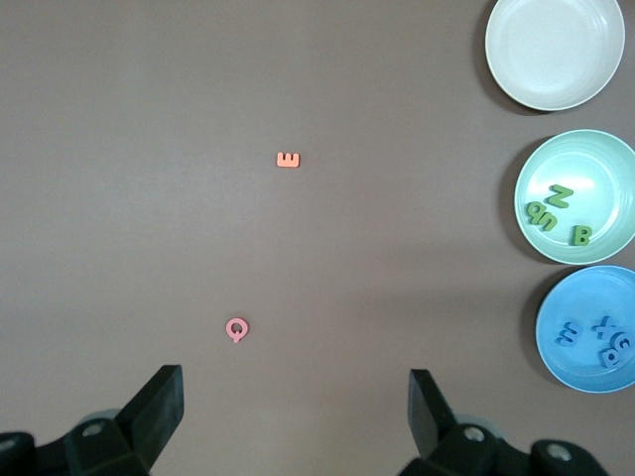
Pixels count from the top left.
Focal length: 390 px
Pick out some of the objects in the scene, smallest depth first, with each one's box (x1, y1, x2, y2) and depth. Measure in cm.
- white plate: [485, 0, 625, 111], 56.5 cm
- green letter: [546, 184, 573, 208], 57.5 cm
- green letter: [572, 225, 592, 246], 57.5 cm
- green letter: [538, 212, 558, 231], 57.7 cm
- green letter: [526, 201, 546, 224], 57.7 cm
- light green plate: [515, 130, 635, 265], 57.7 cm
- blue plate: [536, 266, 635, 393], 58.7 cm

